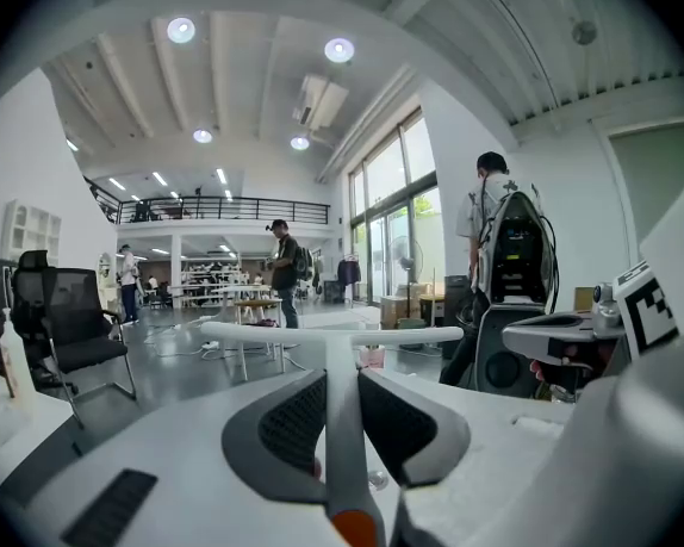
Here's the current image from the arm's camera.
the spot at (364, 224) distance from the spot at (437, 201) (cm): 241.0
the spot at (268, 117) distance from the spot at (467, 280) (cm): 622.9
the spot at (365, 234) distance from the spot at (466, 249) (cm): 301.3
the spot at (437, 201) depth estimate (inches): 112.0
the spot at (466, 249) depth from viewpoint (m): 2.135
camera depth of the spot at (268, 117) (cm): 406.2
